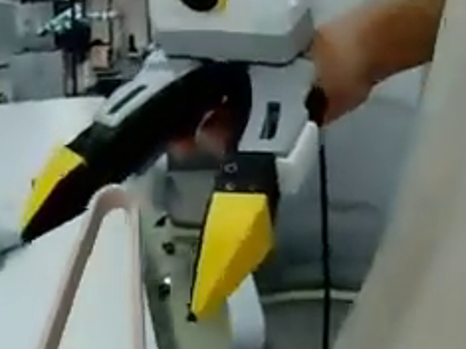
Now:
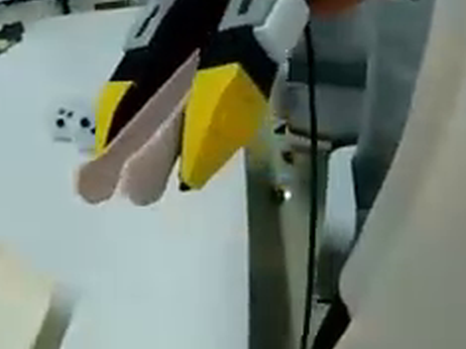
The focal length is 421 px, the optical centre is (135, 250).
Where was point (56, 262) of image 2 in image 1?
out of view
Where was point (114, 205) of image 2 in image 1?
out of view
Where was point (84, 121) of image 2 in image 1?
out of view
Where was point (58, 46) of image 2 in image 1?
out of view
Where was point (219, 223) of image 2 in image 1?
out of view
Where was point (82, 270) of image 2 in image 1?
out of view
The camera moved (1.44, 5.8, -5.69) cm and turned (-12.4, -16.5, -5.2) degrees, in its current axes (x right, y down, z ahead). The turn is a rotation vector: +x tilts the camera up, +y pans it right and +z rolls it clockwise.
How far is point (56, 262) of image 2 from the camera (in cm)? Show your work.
Match in image 1: out of view, so can't triangulate
Estimated depth ≈ 43.6 cm
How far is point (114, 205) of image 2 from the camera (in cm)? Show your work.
Match in image 1: out of view, so can't triangulate
Estimated depth ≈ 50.3 cm
